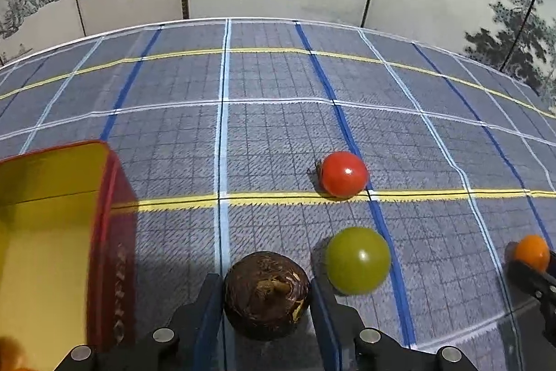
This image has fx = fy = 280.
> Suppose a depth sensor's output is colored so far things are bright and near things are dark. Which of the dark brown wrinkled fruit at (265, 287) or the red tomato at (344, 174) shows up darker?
the dark brown wrinkled fruit
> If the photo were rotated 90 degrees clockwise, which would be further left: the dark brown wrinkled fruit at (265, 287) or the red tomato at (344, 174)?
the dark brown wrinkled fruit
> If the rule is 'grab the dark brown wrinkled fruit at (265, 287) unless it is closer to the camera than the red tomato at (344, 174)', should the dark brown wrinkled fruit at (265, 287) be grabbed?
no
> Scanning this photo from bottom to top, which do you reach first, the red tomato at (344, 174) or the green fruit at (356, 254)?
the green fruit
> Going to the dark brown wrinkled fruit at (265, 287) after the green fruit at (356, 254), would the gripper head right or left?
left
